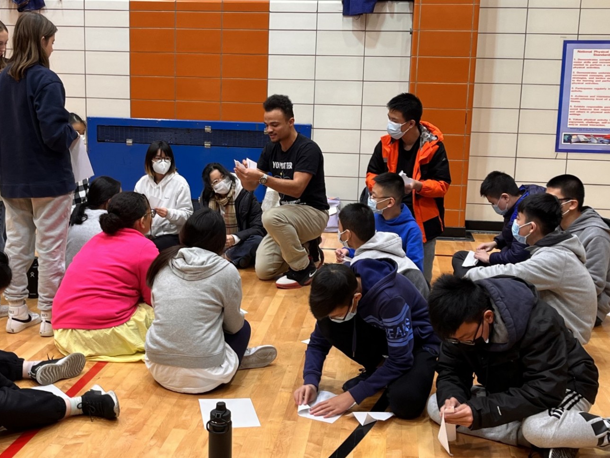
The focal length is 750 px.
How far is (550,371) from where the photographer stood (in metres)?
2.79

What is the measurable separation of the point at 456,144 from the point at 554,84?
107 centimetres

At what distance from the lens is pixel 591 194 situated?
286 inches

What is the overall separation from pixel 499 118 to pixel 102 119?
391 cm

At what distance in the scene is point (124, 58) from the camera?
24.5ft

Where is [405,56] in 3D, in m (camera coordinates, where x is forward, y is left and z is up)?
(7.23, -0.95, 1.64)

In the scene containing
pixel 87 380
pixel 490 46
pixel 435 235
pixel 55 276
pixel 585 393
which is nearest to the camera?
pixel 585 393

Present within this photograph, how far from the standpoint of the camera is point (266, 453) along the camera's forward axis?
2928 millimetres

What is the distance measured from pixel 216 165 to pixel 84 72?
256cm

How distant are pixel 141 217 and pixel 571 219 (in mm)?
2527

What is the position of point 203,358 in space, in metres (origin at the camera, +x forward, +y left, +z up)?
(3.34, 0.46, -0.58)

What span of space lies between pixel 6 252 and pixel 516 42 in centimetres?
502

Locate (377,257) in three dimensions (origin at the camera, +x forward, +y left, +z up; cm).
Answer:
(380, -36, -14)

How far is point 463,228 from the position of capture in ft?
23.8

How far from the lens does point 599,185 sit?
285 inches

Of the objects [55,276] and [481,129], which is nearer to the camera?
[55,276]

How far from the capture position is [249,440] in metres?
3.03

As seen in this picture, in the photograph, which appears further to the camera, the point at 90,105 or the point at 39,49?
the point at 90,105

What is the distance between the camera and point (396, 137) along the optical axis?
5087 mm

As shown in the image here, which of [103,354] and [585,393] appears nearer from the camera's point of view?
[585,393]

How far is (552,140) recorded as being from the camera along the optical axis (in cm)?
724

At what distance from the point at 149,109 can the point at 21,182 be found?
11.9ft

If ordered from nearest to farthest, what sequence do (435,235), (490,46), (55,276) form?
(55,276) → (435,235) → (490,46)
